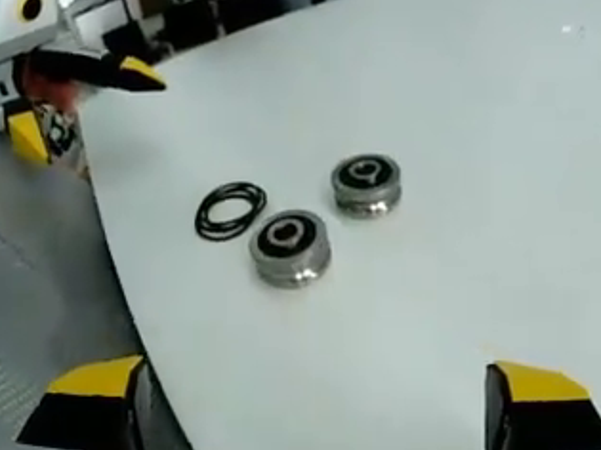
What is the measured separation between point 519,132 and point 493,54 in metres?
0.160

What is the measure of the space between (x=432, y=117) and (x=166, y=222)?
0.691 feet

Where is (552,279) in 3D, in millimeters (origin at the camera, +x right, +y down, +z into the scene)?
(120, 31, 167)

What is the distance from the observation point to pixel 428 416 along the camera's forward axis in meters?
0.140

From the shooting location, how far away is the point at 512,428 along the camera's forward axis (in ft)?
0.224

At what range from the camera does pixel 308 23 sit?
1.880ft

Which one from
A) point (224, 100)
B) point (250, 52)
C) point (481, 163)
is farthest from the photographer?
point (250, 52)

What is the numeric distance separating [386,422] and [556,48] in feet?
1.365

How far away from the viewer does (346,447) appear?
139 mm

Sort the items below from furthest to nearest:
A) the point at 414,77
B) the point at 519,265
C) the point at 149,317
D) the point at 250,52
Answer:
the point at 250,52, the point at 414,77, the point at 149,317, the point at 519,265

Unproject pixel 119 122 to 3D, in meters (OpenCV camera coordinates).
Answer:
(-0.212, -0.112, 0.425)

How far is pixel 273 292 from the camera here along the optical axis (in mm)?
204

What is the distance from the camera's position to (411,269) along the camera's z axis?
0.195 metres

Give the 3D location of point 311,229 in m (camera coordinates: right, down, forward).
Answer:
(0.006, 0.003, 0.205)

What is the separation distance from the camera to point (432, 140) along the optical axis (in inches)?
10.63

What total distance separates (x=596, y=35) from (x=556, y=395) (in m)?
0.497

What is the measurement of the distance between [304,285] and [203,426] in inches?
3.38

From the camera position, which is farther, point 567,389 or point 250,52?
point 250,52

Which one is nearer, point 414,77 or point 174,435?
point 174,435

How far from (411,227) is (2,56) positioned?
33.8 centimetres

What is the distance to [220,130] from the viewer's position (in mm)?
345

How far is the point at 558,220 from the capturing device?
19.1cm

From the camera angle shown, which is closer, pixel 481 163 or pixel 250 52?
pixel 481 163
